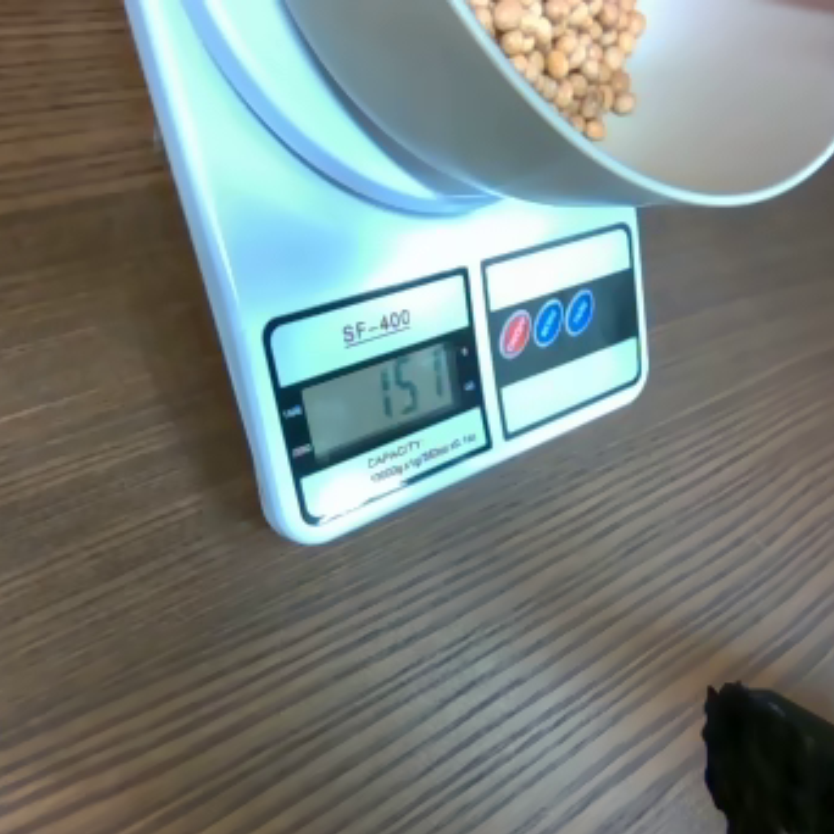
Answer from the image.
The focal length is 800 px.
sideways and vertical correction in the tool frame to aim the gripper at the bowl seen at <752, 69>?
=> Move 10.1 cm to the right and 6.9 cm up.
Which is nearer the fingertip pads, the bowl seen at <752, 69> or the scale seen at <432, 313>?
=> The answer is the scale.
